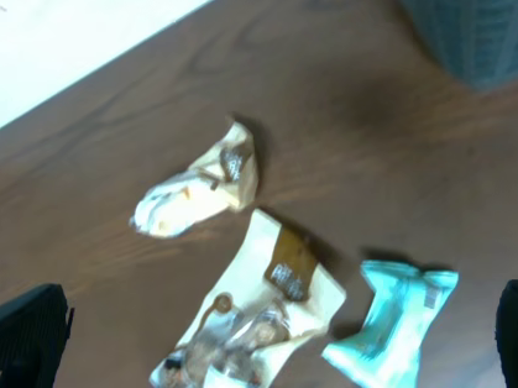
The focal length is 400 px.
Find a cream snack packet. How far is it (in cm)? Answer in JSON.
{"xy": [275, 299], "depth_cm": 41.2}
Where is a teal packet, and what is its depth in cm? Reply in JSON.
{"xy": [373, 356], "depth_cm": 34.7}
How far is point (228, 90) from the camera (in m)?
0.55
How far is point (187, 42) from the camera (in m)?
0.60
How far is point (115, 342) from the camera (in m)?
0.51
